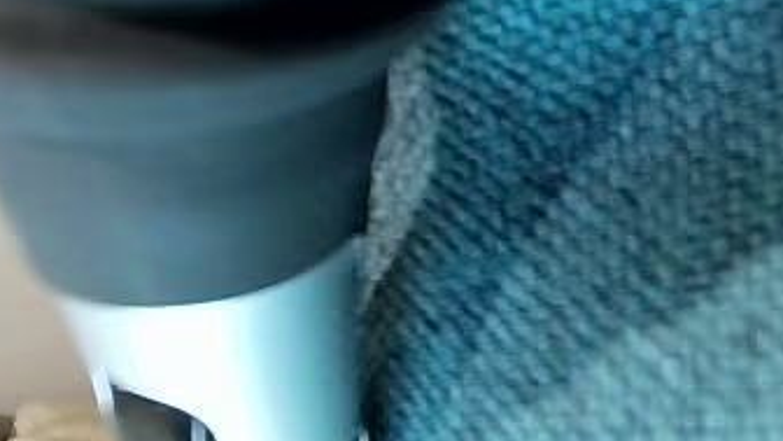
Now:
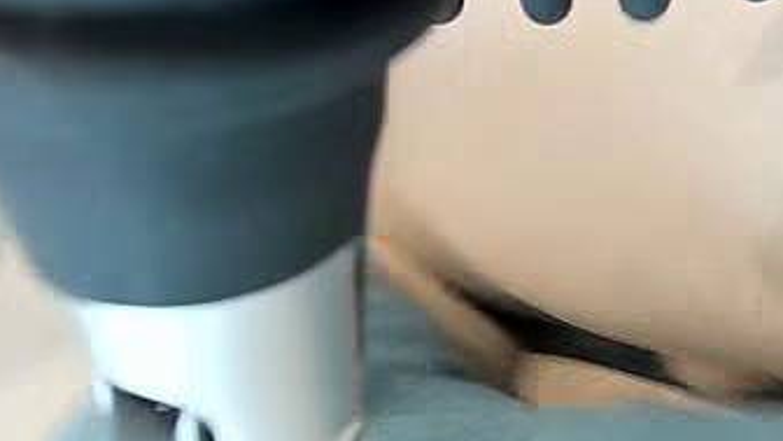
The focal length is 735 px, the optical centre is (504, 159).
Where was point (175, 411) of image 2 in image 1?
on the gripper
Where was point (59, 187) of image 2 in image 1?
on the gripper
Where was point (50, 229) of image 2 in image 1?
on the gripper
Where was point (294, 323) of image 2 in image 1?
on the gripper
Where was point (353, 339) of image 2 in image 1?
on the gripper
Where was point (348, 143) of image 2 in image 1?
on the gripper
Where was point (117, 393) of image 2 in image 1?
on the gripper
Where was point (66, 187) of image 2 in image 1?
on the gripper
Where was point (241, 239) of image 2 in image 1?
on the gripper
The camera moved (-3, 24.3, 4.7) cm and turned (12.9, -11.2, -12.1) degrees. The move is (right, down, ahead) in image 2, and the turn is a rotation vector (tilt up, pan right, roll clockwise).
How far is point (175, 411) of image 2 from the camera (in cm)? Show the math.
Same point in image 1: it moves with the camera, so can't triangulate
Depth by eye: about 7.0 cm
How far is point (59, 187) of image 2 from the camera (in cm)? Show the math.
Same point in image 1: it moves with the camera, so can't triangulate
Depth by eye: about 5.5 cm
